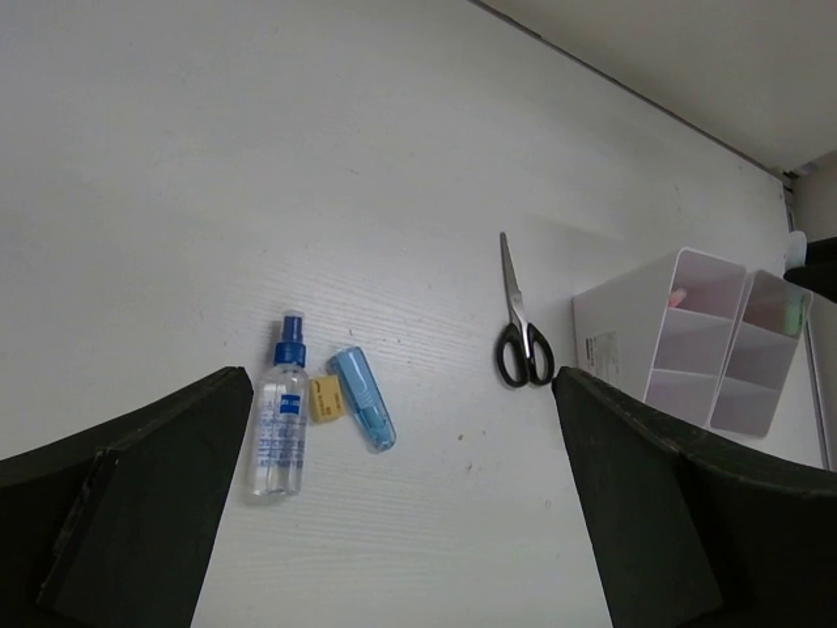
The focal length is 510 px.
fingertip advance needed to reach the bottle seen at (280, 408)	9 cm
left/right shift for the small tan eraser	left: 6 cm
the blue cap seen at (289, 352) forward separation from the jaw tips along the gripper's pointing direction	13 cm
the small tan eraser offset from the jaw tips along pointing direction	12 cm
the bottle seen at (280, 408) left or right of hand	left
